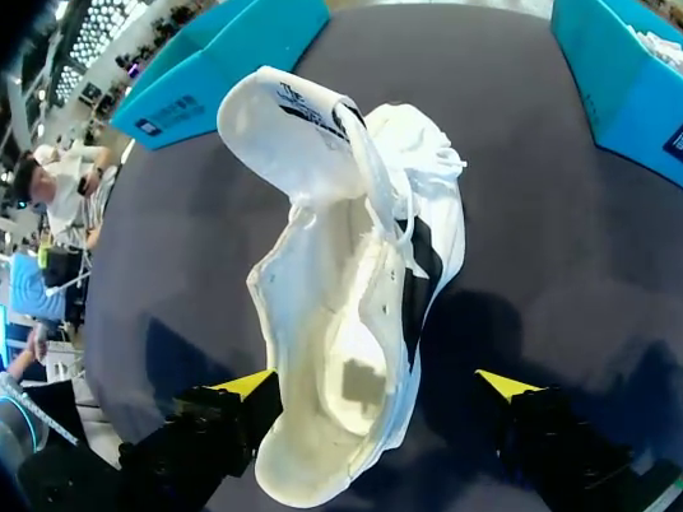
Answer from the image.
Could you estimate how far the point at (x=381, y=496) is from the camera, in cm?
16.9 centimetres.
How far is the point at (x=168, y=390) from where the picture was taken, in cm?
28.8 centimetres.
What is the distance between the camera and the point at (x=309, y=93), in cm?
6.7 centimetres.
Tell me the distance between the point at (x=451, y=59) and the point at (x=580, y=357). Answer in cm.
36.0 centimetres.
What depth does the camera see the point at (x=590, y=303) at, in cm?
14.8 centimetres.
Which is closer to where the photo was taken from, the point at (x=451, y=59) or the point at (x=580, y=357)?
The point at (x=580, y=357).
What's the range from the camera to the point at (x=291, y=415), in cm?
13.3 centimetres.
